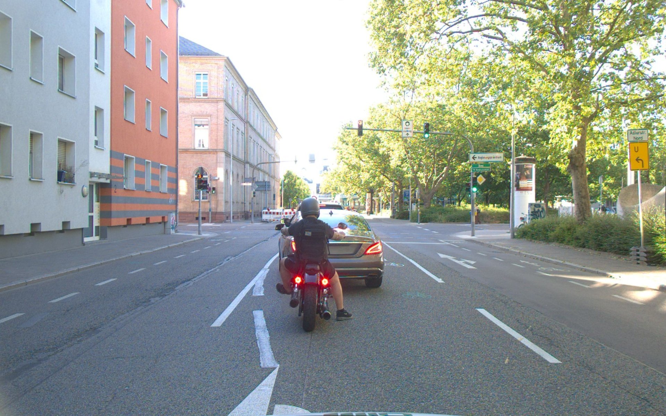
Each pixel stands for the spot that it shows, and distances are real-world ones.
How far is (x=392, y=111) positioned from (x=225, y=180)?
664 inches

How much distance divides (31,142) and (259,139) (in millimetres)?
55532

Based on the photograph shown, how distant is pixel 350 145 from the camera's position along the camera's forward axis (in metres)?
75.0

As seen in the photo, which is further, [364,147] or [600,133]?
[364,147]

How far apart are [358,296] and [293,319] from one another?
2.28 meters

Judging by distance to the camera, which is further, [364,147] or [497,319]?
[364,147]

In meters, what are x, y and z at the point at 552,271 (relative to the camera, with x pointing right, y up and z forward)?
(5.41, -1.61, 14.18)

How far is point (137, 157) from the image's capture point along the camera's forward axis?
24789 millimetres

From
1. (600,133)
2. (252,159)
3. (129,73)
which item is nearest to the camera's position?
(600,133)

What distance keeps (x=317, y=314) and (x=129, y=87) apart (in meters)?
20.0

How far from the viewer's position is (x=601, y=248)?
18387mm

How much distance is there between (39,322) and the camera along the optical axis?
762 centimetres

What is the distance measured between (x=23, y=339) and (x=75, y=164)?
43.6ft

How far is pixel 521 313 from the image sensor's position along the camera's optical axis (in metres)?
8.19

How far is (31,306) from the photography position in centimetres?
886

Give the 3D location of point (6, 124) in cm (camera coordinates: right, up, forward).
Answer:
(-871, 200, 1470)

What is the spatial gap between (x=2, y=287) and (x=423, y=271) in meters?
8.84

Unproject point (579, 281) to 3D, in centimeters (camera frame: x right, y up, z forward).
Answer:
(521, -159, 1213)

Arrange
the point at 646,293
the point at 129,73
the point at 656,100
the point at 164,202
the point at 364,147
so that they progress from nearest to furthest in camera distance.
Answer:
the point at 646,293 < the point at 656,100 < the point at 129,73 < the point at 164,202 < the point at 364,147

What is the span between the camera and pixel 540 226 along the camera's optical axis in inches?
942

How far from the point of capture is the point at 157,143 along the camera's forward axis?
27.6 metres

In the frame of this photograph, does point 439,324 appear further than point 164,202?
No

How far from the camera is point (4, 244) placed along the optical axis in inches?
586
